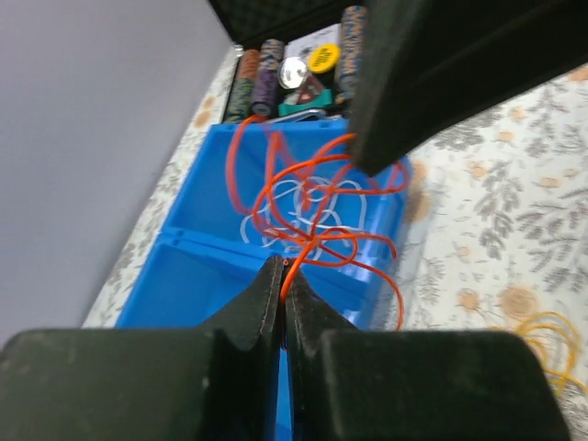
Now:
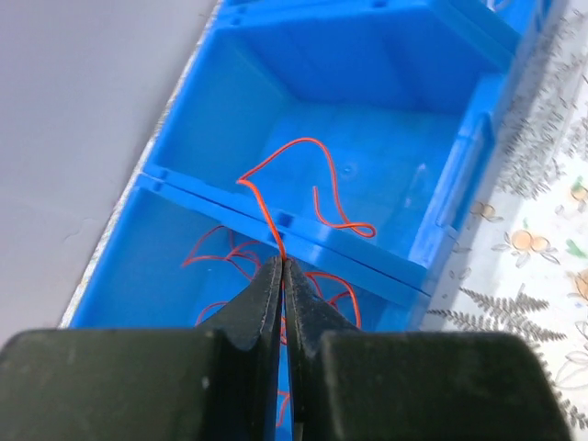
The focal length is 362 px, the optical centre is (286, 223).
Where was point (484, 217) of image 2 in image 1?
hidden
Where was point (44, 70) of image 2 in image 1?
[14, 242]
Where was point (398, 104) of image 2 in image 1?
hidden
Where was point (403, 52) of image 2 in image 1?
hidden
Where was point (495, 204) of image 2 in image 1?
hidden
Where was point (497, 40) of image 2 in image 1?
[344, 288]
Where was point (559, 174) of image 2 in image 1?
hidden
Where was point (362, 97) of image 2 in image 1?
hidden
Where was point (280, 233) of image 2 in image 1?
moved
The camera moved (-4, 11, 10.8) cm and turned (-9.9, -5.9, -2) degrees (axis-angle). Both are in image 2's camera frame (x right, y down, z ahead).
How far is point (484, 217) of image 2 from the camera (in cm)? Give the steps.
In image 1: hidden, so can't triangulate
Estimated depth ~ 24.8 cm
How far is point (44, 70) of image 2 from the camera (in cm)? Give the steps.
In image 1: (14, 242)
Lens distortion: small
With the camera's turn undone = (14, 242) rotated by (9.9, 5.9, 2) degrees = (67, 172)
Parallax in y = 172 - 70 = 102 px
Pixels from centre = 172 - 223 = -51 px
Depth = (focal length * move down - pixels from centre * move ahead) / parallax = (362 * 11 - (-51) * 10.8) / 102 = (3982 - (-550.8)) / 102 = 4532.8 / 102 = 44.4 cm
